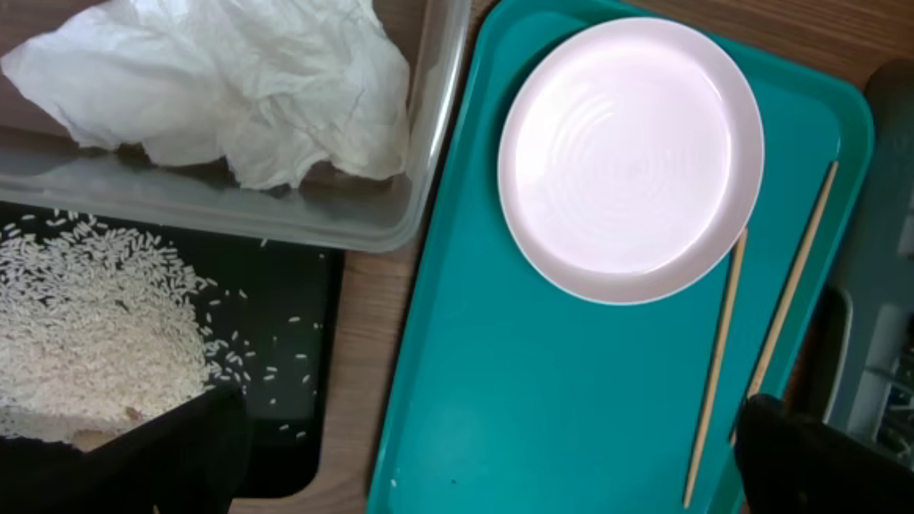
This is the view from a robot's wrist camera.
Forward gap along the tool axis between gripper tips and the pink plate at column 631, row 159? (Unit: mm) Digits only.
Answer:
262
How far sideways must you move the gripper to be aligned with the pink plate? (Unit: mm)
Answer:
right 92
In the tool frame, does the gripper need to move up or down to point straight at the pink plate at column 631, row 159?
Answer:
down
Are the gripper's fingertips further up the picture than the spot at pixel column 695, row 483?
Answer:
Yes
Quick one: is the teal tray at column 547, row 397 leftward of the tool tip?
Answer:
No
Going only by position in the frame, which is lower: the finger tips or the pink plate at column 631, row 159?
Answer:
The finger tips
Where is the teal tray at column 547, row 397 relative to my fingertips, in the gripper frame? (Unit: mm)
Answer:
right 39, down 204 and forward 216
